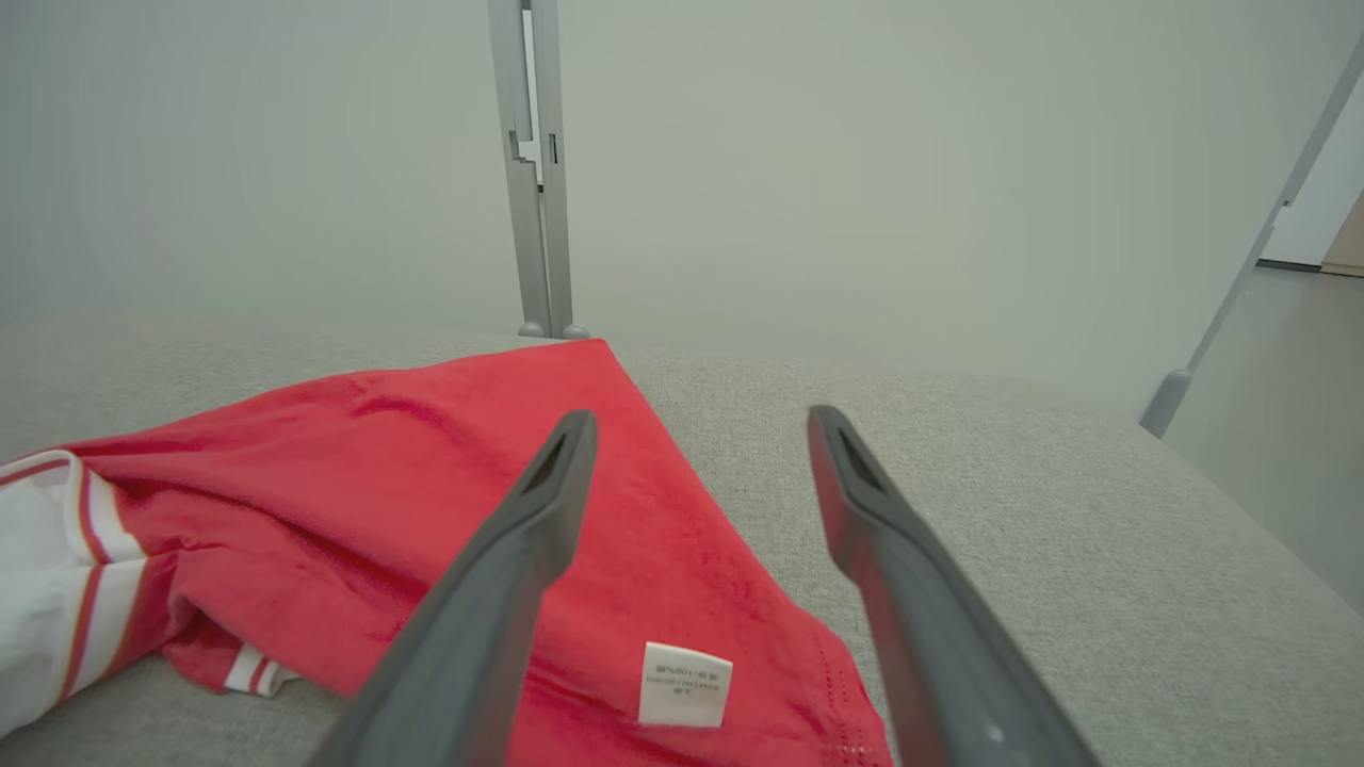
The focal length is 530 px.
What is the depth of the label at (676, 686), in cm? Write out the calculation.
Actual size ≈ 2.6 cm
Edge pixels: (642, 683), (728, 692)
Apparent size = √((728 - 642)² + (692 - 683)²) = 86 px
Depth = focal length × actual size / apparent size = 530 × 2.6 / 86 = 16.0 cm
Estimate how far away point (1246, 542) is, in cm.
28.9
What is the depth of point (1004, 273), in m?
0.723
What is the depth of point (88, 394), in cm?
33.5
